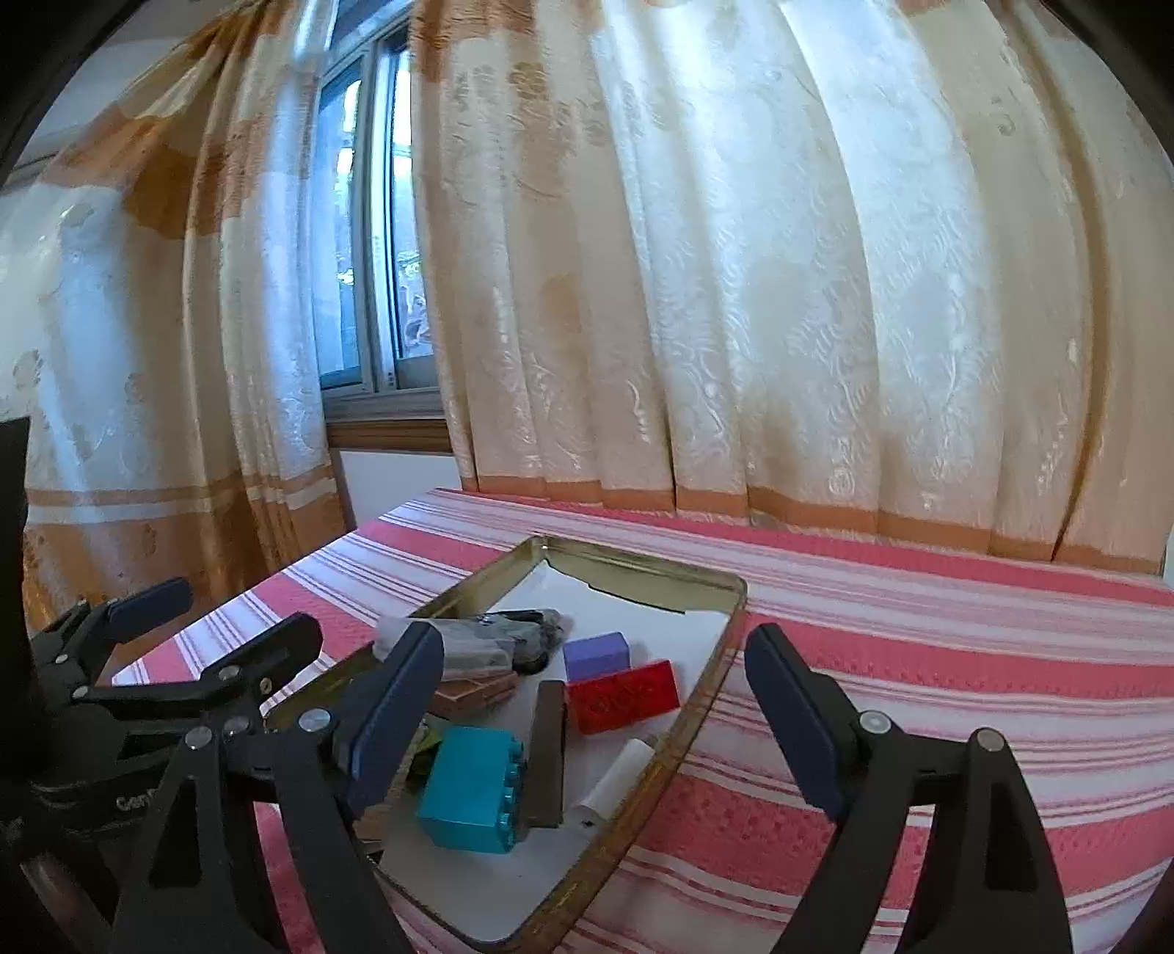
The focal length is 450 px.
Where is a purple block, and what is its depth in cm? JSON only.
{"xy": [596, 654], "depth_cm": 26.3}
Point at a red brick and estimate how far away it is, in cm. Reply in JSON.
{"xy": [624, 694], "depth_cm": 24.9}
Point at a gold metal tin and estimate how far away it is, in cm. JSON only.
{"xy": [723, 588], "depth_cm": 31.9}
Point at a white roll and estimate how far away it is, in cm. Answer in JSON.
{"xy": [613, 786], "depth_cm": 17.4}
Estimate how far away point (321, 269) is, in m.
0.789
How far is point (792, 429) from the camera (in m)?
0.448
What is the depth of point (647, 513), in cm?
56.3
